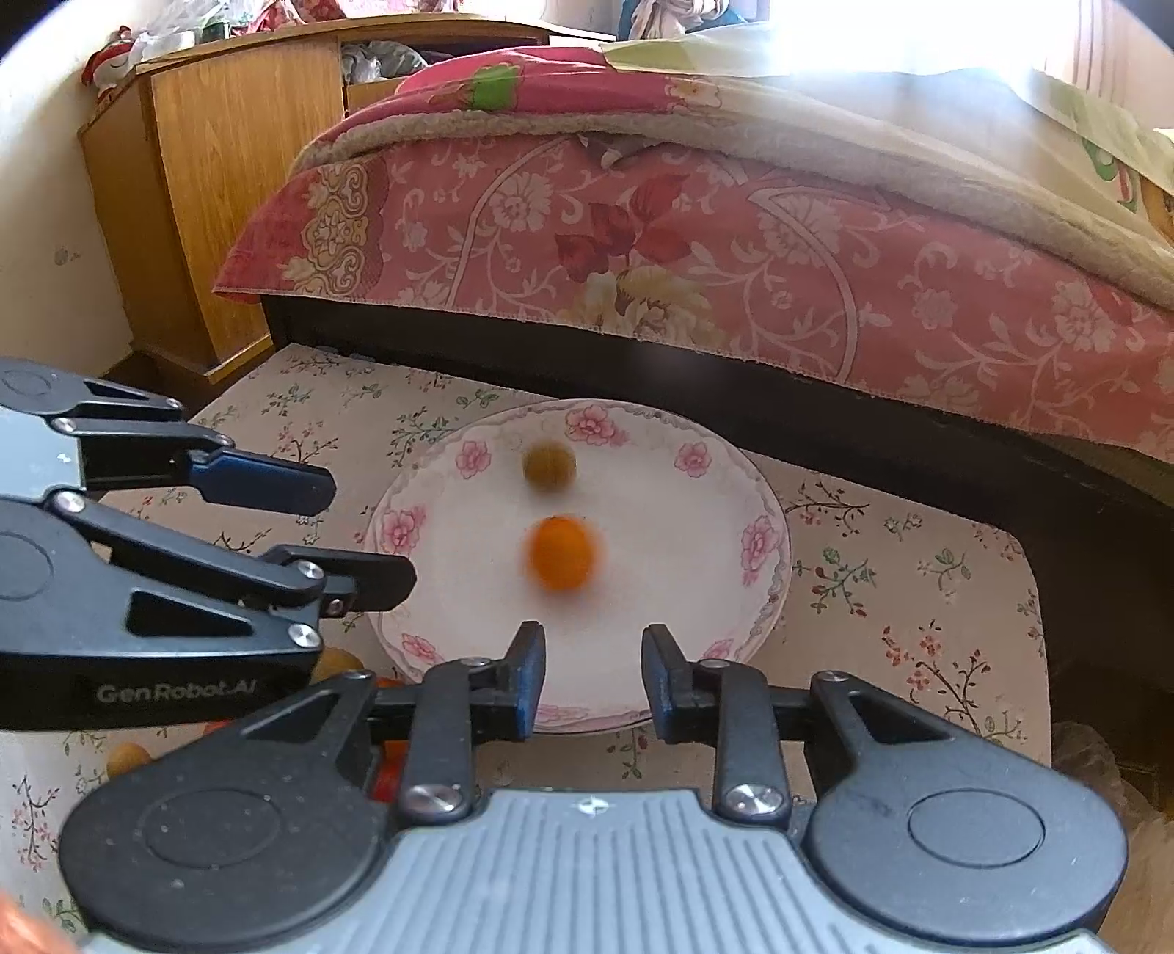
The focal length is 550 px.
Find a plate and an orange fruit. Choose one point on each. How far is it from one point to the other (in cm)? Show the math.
Plate: at (687, 521), depth ≈ 25.6 cm
Orange fruit: at (560, 551), depth ≈ 22.5 cm
Difference across the image ≈ 5.9 cm
Depth difference = 25.6 - 22.5 = 3.1 cm
Total distance = √(difference across the image² + depth difference²) = √(5.9² + 3.1²) = 6.7 cm
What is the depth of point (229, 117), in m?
0.503
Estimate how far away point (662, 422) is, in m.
0.279
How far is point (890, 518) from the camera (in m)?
0.262
